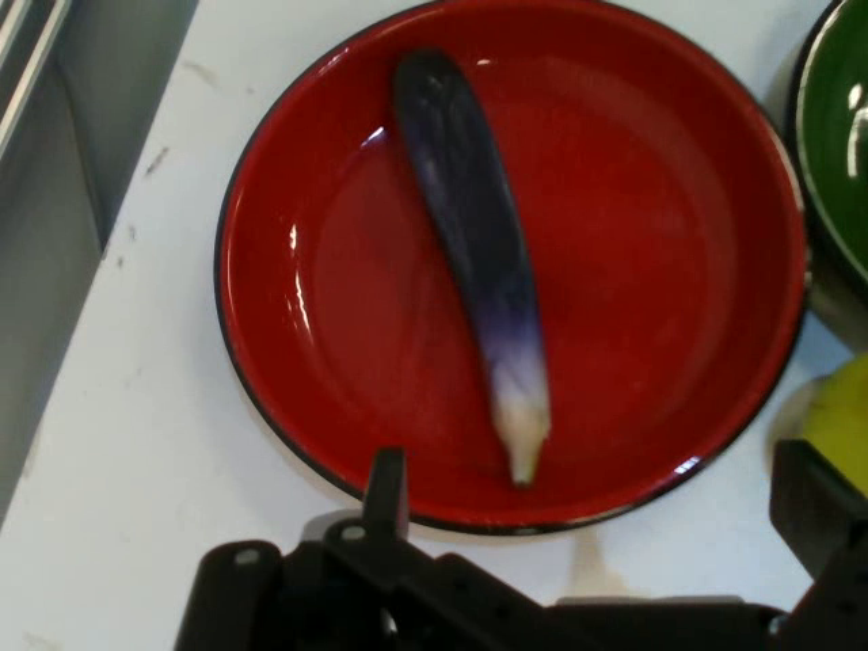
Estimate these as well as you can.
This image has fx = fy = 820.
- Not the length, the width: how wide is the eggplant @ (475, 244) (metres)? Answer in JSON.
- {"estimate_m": 0.032}
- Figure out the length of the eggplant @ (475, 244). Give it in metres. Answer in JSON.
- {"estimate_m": 0.180}
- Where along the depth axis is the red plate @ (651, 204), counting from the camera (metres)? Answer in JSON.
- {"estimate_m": 0.372}
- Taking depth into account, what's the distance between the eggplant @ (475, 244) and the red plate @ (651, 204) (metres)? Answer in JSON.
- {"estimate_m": 0.090}
